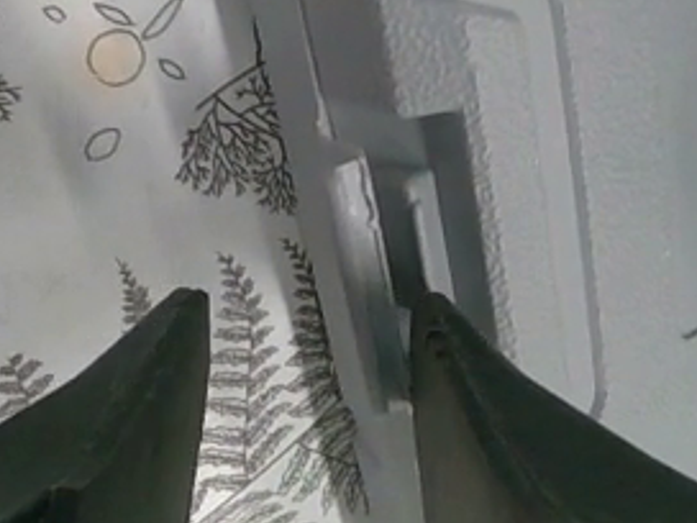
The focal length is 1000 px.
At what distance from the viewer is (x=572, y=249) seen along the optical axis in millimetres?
149

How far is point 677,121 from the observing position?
0.154 m

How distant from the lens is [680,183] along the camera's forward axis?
0.158m

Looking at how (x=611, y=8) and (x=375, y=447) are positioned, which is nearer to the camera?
(x=611, y=8)

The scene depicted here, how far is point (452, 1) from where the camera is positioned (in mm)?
126

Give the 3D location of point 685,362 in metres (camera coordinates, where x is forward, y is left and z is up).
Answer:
(0.171, -0.057, -0.017)

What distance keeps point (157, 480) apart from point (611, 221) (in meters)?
0.080

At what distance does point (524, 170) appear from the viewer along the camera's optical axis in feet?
0.458

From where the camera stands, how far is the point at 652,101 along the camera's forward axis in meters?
0.150

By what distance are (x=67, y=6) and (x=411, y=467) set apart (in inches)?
3.73

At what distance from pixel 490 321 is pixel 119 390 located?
0.202ft

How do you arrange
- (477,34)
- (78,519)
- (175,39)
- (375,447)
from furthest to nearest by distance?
1. (375,447)
2. (175,39)
3. (477,34)
4. (78,519)

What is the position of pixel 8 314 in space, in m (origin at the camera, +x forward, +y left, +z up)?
(0.156, 0.053, -0.008)

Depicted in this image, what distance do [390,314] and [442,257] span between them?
0.052 feet

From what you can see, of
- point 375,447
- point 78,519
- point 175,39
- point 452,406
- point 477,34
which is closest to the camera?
point 78,519

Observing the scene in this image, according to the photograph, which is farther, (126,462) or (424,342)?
(424,342)

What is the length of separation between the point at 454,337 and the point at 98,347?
0.069 meters

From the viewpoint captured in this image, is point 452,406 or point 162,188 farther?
point 162,188

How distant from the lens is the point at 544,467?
0.084 m

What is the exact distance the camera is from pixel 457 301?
0.147 meters

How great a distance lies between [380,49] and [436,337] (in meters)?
0.038

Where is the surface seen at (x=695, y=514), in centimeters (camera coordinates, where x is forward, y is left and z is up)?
(7.3, -2.5, -1.8)

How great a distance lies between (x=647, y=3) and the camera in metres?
0.144
